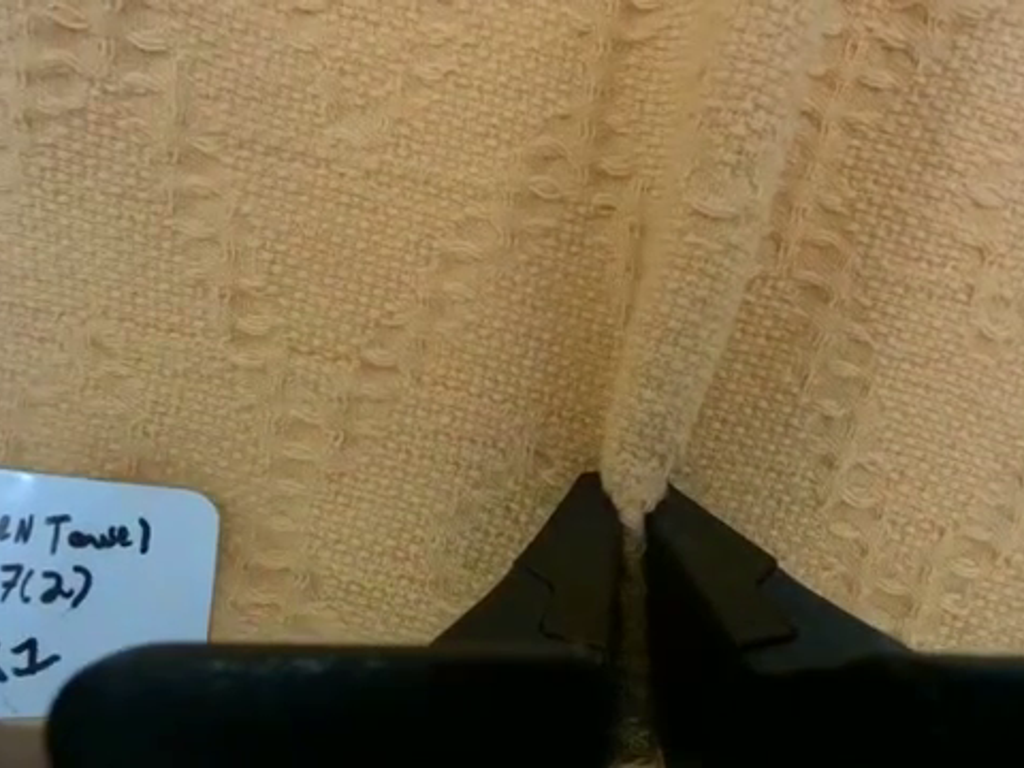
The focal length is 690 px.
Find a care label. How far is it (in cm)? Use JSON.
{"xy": [54, 566], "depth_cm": 10.3}
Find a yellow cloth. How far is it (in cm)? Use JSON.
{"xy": [353, 263], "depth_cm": 10.3}
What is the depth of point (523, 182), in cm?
10.2
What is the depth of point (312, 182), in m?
0.102
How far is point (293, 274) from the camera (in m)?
0.103
